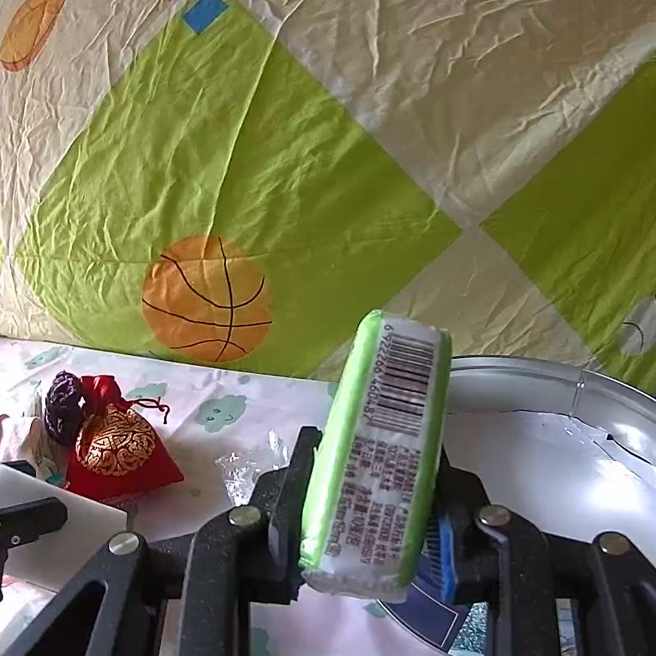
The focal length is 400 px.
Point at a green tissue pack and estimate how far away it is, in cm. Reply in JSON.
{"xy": [381, 448], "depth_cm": 8.6}
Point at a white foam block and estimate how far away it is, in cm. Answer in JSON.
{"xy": [83, 530], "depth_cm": 15.2}
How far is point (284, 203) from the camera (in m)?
0.333
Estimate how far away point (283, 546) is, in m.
0.073
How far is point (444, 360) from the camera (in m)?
0.101
